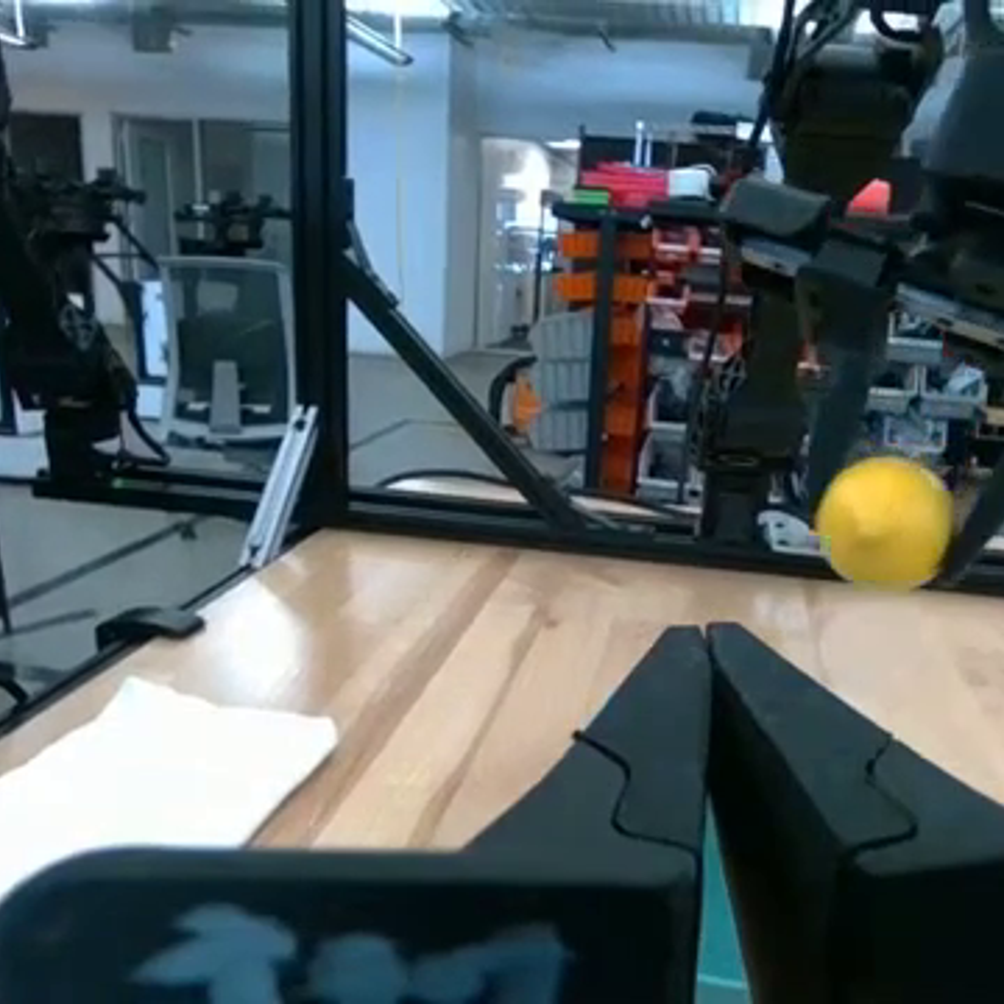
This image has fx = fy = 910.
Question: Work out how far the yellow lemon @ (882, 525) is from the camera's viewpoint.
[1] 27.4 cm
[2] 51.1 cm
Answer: 1

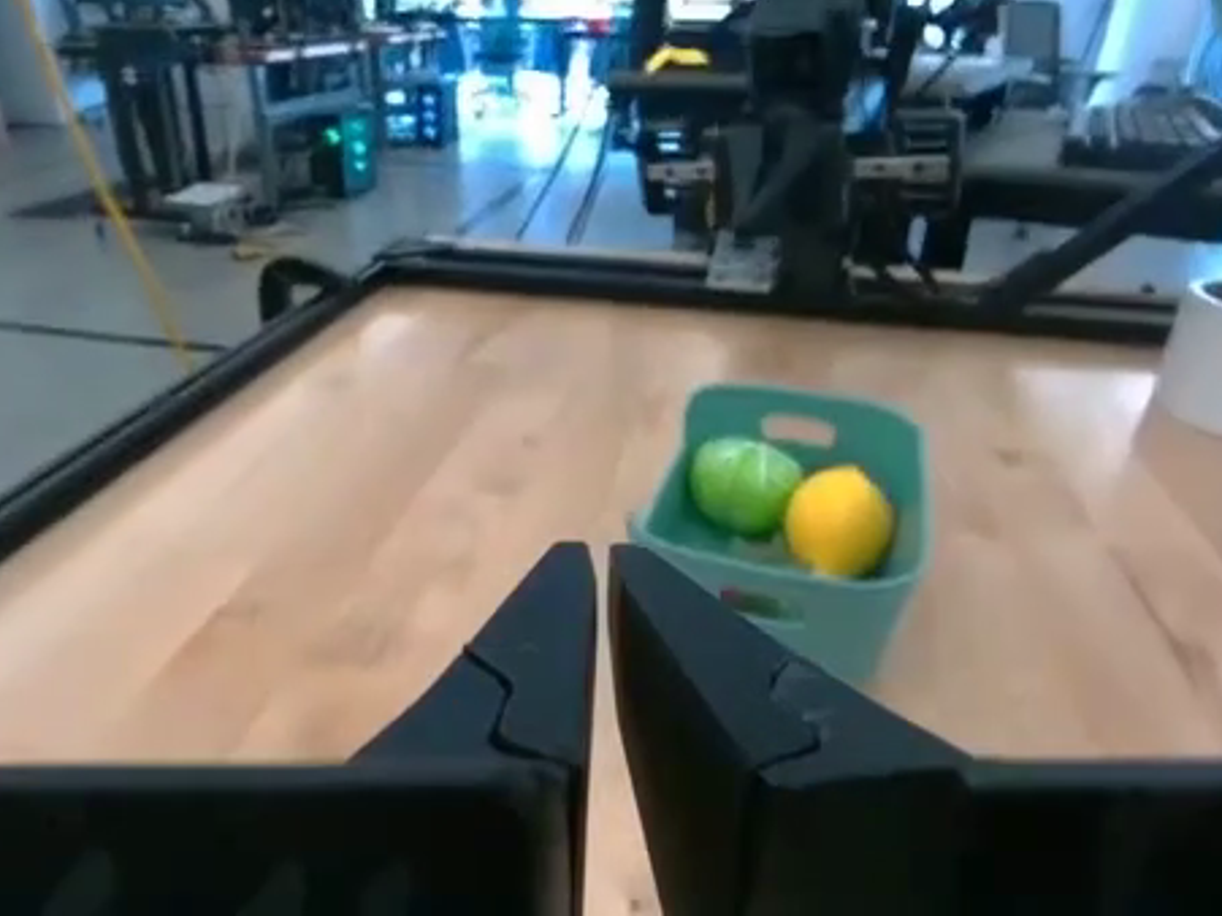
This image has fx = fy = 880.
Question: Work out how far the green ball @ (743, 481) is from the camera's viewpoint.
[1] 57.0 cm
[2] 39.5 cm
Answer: 2

